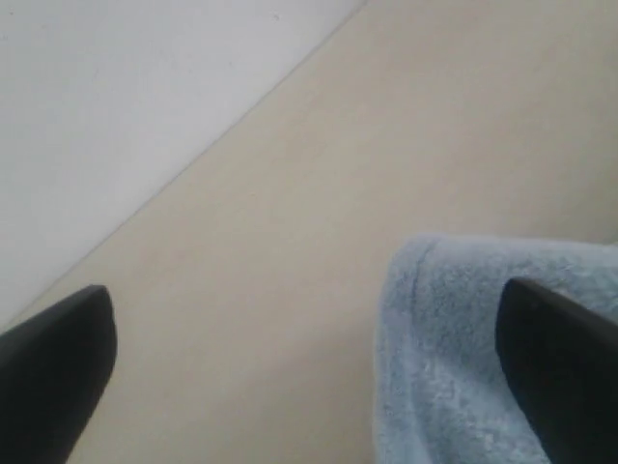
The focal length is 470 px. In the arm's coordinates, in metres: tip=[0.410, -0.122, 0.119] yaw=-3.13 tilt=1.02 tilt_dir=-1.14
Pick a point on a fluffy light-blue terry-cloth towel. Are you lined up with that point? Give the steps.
Fluffy light-blue terry-cloth towel: at (447, 410)
Going straight down, the gripper lands at: (430, 387)
Offset right in the picture ≈ 0.004 m
Offset up in the picture ≈ -0.008 m
Picture right, in the arm's axes = (cos(yaw), sin(yaw)) = (cos(-3.13), sin(-3.13)) = (-1.000, -0.012)
Picture up, in the arm's axes = (-sin(yaw), cos(yaw)) = (0.012, -1.000)
Move = offset right * picture right + offset up * picture up = 0.004 * (-1.000, -0.012) + (-0.008) * (0.012, -1.000) = (-0.004, 0.008) m
Target = tip + move = (0.410, -0.122) + (-0.004, 0.008) = (0.406, -0.114) m
Length of the move = sqrt((-0.004)^2 + 0.008^2) = 0.009 m
Lined up (within 0.02 m)? 0.009 < 0.02, so yes
